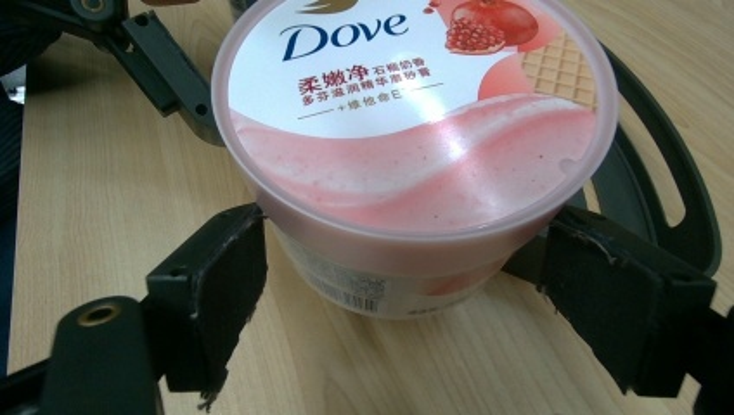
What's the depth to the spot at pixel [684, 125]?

Approx. 10 in

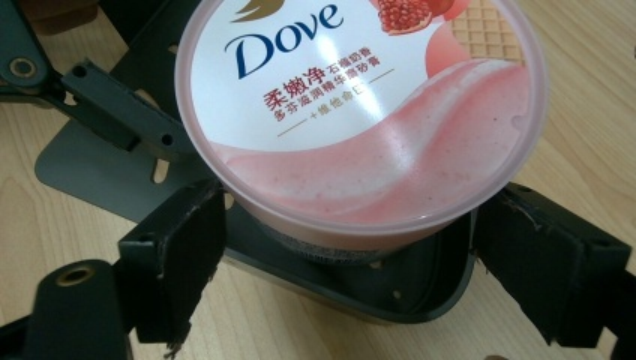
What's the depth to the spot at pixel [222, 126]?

Approx. 3 in

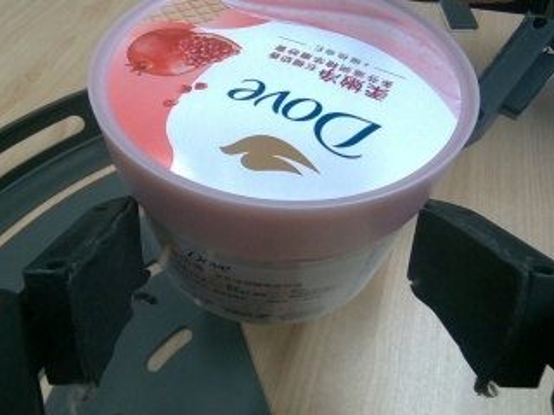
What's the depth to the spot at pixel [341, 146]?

Approx. 3 in

